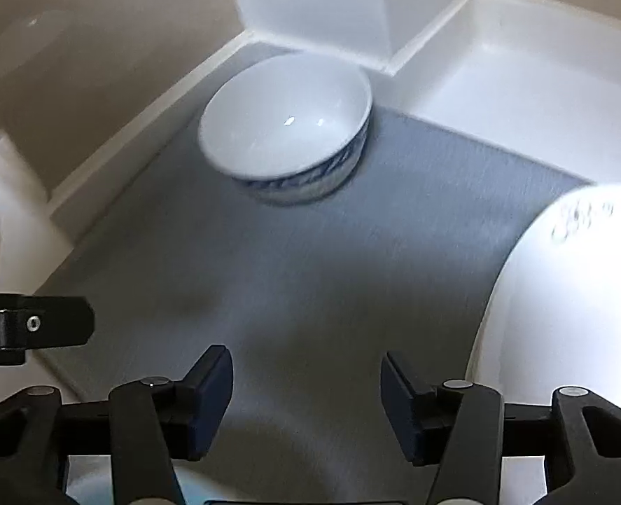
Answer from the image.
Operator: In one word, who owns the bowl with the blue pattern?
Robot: Unknown
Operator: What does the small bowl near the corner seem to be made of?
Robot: Glazed ceramic or porcelain
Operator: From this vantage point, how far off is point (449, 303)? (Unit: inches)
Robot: 11 inches
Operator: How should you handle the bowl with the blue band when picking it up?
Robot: Grip it gently by the rim or sides and set it down softly, as it could chip or break.
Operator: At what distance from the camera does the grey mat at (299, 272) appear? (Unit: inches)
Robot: 13 inches
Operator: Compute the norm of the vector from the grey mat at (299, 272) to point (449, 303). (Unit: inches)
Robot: 4 inches
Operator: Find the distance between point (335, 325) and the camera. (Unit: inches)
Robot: 12 inches
